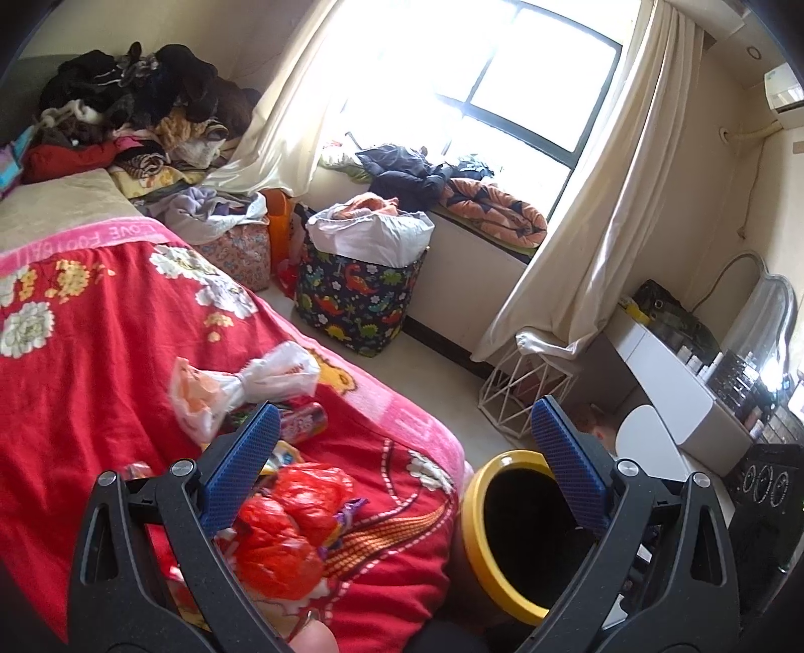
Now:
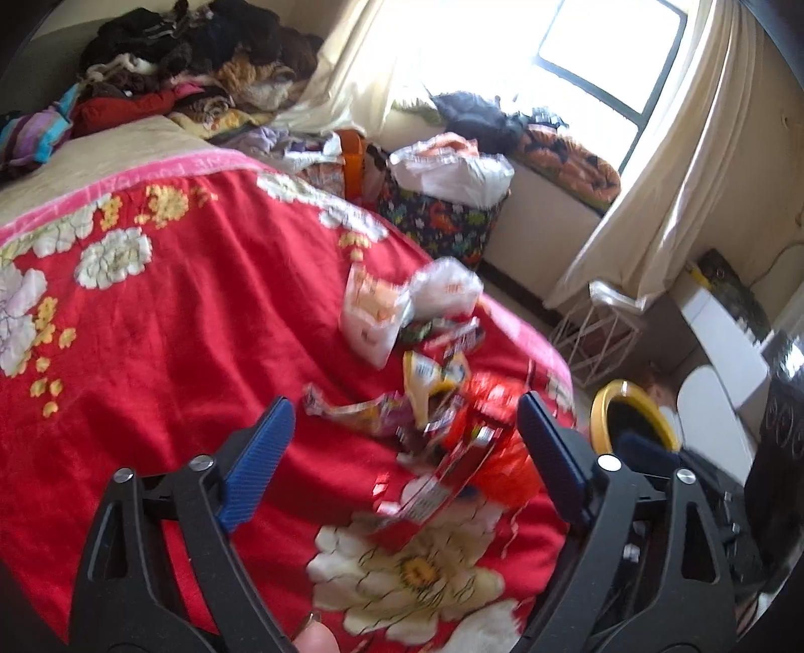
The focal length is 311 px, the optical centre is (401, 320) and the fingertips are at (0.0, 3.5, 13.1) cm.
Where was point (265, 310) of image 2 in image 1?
[116, 393]
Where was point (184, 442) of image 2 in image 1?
[50, 495]
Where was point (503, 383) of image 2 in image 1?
[309, 475]
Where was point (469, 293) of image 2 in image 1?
[307, 375]
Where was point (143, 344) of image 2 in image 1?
[35, 412]
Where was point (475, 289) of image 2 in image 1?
[314, 371]
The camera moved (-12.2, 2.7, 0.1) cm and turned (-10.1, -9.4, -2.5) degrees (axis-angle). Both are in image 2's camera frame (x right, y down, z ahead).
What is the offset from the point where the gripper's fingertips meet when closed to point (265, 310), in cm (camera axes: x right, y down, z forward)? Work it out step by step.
In image 1: (116, 393)
Lens distortion: too large to triangulate
Depth ≈ 23.8 cm
Right of the camera ≈ -11.2 cm
Down from the camera ≈ -0.8 cm
Offset = (right, down, depth) − fingertips = (-11.2, -0.8, 23.8) − (0.0, 3.5, 13.1) = (-11.2, -4.3, 10.7) cm
Would closing now pinch that exact spot? no
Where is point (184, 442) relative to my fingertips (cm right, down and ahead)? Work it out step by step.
In image 1: (50, 495)
Lens distortion: too large to triangulate
Depth ≈ 14.3 cm
Right of the camera ≈ -13.2 cm
Down from the camera ≈ 7.4 cm
Offset = (right, down, depth) − fingertips = (-13.2, 7.4, 14.3) − (0.0, 3.5, 13.1) = (-13.2, 3.9, 1.2) cm
Would closing now pinch that exact spot? no
